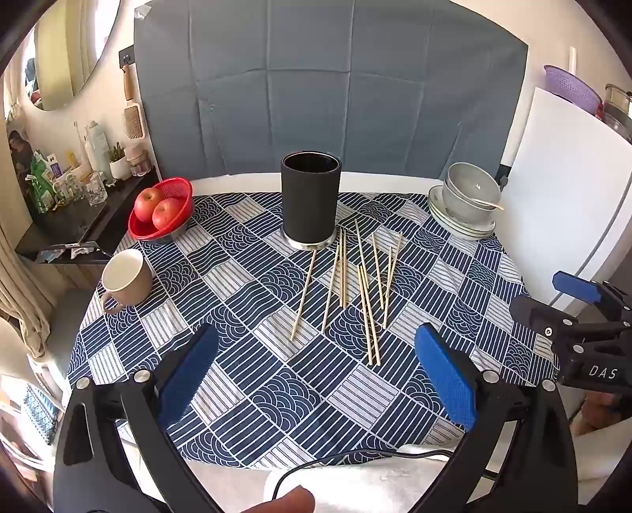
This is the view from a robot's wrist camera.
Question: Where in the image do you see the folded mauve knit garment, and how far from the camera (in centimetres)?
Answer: No folded mauve knit garment in this image.

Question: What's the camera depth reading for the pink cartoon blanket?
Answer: No pink cartoon blanket in this image.

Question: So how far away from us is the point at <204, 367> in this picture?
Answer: Roughly 9.3 cm.

